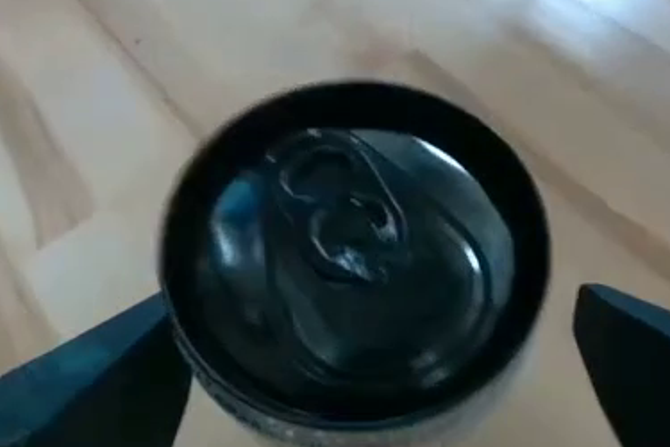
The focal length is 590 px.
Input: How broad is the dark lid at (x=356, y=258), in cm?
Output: 5
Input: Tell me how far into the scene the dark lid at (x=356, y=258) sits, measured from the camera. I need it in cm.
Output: 8
